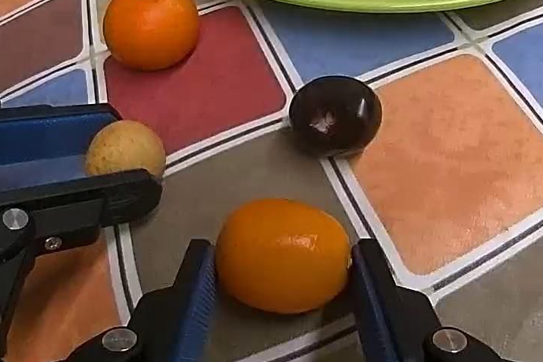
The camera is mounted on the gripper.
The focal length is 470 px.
Query: Is the dark plum too wide to go between the gripper's fingers at their full opening of 10 mm?
Result: Yes.
Query: Seen from the wrist camera, is moving the dark plum toward the speckled tan fruit near (125, 152) a move to the right or to the left?
Result: Left.
